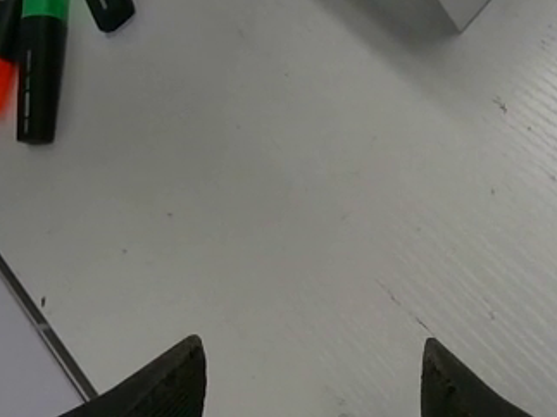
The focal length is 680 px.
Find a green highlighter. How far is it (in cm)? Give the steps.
Position in the image: (42, 28)
Edge pixels: (19, 51), (63, 55)
Size in pixels = √((63 − 19)² + (55 − 51)²) = 44 px
True size ≈ 2.6 cm
Depth = focal length × true size / size in pixels = 680 × 2.6 / 44 = 40.2 cm
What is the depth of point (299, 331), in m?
0.318
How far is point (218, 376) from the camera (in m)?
0.336
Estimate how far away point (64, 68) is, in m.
0.400
